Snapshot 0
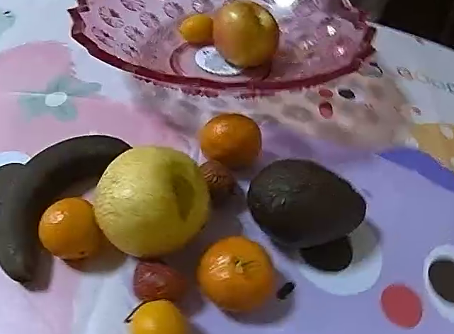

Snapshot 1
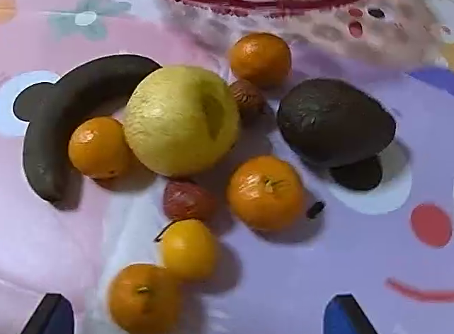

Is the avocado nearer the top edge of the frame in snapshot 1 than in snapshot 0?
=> yes
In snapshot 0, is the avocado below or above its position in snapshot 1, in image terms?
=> below
